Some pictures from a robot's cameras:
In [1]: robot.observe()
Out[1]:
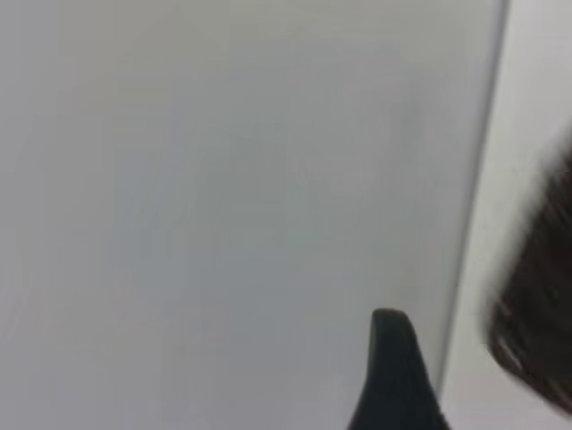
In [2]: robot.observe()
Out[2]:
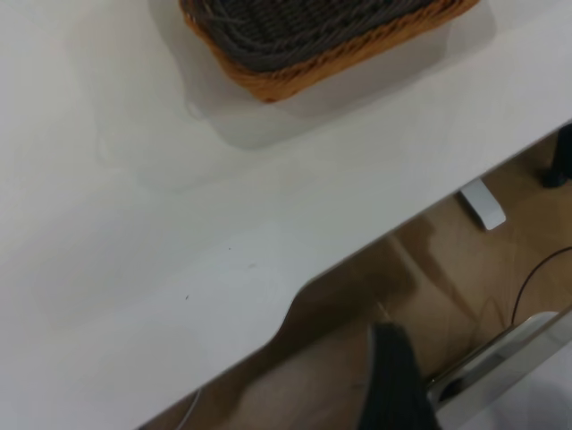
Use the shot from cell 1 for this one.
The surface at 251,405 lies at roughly 55 centimeters from the camera.
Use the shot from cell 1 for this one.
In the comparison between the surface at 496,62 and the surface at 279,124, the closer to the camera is the surface at 279,124.
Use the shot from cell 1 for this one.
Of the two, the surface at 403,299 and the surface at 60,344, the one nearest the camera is the surface at 60,344.
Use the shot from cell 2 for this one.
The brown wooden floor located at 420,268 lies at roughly 122 centimeters from the camera.
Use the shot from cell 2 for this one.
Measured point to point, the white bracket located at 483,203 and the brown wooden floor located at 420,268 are 22 centimeters apart.
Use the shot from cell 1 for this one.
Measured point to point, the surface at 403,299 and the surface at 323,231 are 13 centimeters apart.
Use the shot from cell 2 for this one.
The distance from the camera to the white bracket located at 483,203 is 128 centimeters.
